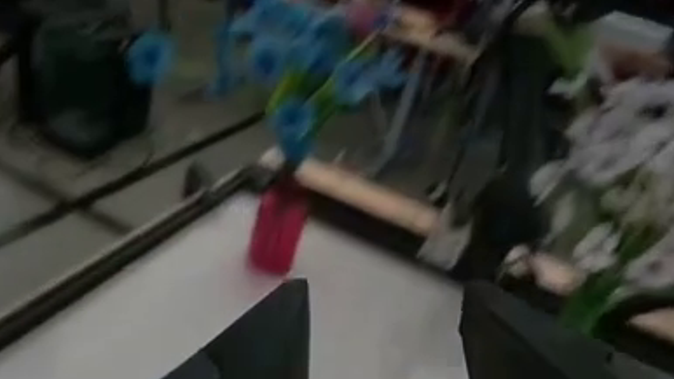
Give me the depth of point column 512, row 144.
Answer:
It's roughly 72.3 centimeters from the lens.
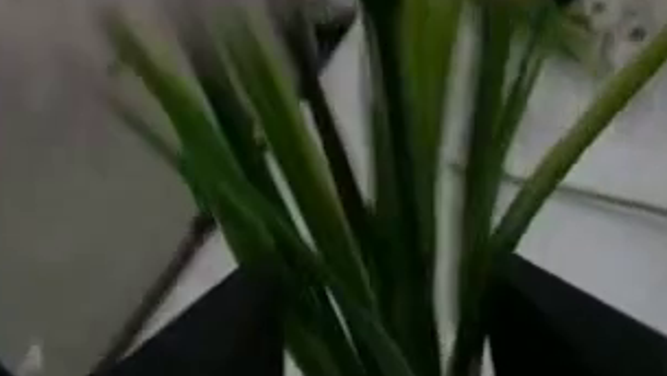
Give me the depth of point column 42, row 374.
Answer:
It's roughly 159.8 centimeters from the lens.
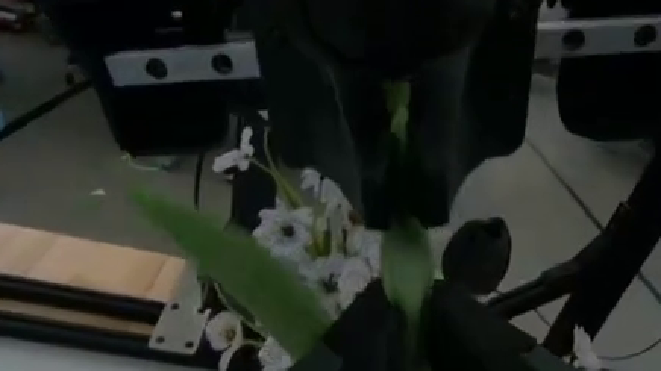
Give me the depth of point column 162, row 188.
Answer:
It's roughly 252.1 centimeters from the lens.
